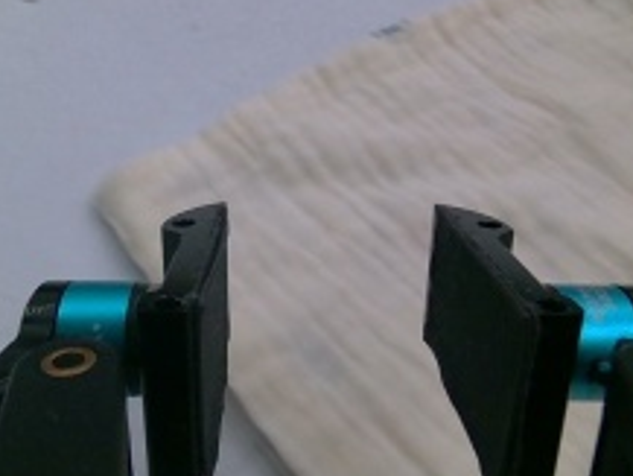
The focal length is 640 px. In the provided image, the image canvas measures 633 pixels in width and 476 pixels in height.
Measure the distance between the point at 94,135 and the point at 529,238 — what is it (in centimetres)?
13.3

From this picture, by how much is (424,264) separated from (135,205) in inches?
3.24

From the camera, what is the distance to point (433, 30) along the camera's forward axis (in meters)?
0.245

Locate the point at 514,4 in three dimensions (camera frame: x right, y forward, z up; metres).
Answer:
(0.081, 0.266, 0.097)

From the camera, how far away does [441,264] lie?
0.101 meters

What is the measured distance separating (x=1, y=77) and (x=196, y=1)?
77mm

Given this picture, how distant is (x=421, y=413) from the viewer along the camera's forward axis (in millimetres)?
155

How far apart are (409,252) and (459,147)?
4.9 centimetres

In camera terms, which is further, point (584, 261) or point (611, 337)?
point (584, 261)

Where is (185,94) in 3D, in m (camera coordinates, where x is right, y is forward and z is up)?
(-0.043, 0.201, 0.046)

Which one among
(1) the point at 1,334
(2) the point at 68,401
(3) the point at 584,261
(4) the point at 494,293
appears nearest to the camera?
(2) the point at 68,401

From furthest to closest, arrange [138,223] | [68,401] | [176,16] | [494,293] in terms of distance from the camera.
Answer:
[176,16] > [138,223] > [494,293] > [68,401]

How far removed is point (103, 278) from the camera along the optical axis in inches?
6.25

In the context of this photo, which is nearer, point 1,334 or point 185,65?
point 1,334

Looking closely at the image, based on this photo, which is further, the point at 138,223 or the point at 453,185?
the point at 453,185

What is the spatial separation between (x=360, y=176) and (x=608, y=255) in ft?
0.254

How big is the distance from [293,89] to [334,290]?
0.255 feet

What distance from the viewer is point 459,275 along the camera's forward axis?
94mm

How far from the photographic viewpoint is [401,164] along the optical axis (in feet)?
0.660

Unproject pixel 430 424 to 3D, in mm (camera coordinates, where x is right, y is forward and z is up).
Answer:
(27, 154, -44)

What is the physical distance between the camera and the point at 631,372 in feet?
0.233

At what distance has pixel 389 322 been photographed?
16.8 cm

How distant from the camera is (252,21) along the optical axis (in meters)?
0.229
